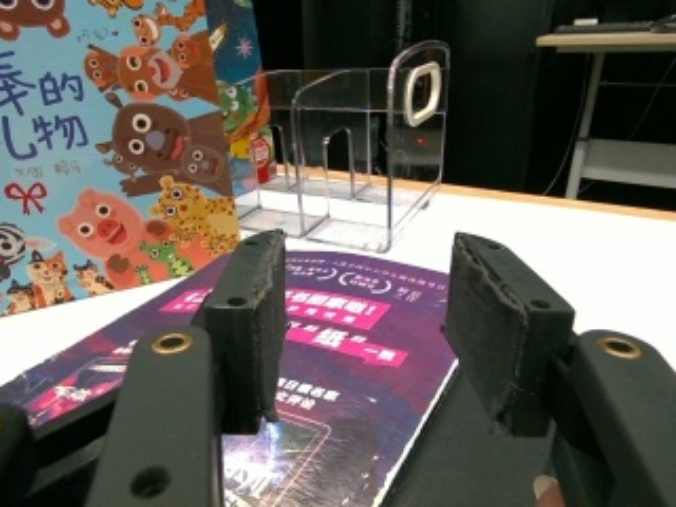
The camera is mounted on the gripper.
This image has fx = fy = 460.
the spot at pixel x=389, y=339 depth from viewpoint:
199 mm
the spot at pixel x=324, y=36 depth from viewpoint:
1550 mm
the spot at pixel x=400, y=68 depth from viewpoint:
319 mm
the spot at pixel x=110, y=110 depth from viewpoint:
284 mm
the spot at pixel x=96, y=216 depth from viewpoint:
307 mm
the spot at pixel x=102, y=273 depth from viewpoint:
324 mm
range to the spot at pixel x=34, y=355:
272 mm
